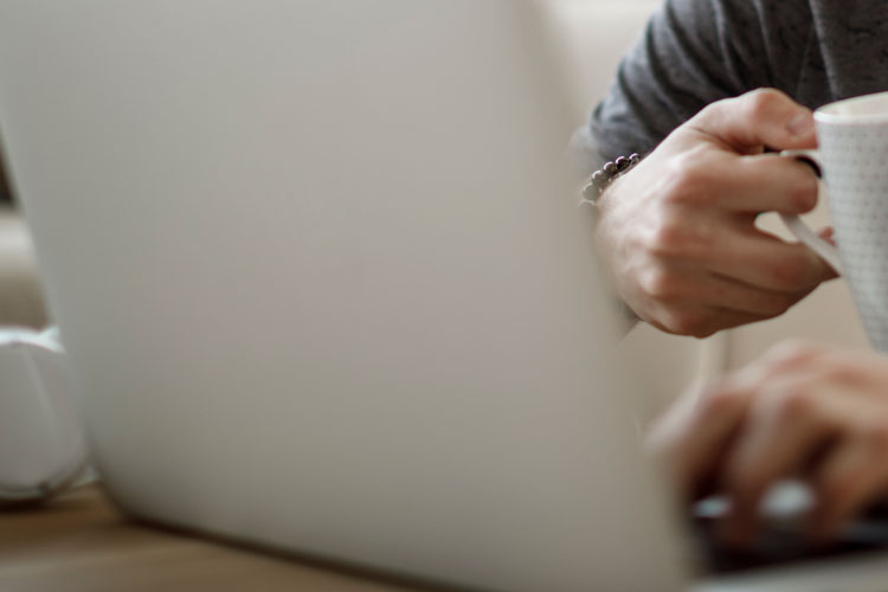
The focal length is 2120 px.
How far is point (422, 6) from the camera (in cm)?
64.7
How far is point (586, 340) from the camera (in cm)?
64.0
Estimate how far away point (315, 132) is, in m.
0.688
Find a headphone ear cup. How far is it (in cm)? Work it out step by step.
Pixel: (2, 422)
Edges: (2, 329), (2, 507)
Size in pixels = 507 - 329 = 178 px
Actual size ≈ 8.2 cm
Depth = focal length · actual size / size in pixels = 2120 · 8.2 / 178 = 97.7 cm
